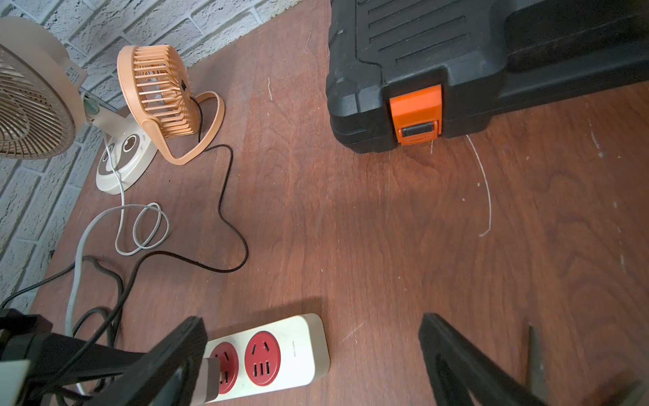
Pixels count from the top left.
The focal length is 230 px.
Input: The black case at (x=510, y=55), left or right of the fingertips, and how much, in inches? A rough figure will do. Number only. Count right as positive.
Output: 5
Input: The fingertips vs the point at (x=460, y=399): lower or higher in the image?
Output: higher
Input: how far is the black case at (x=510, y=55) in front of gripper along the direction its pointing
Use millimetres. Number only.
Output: 119
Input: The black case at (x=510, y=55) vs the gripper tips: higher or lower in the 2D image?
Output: higher
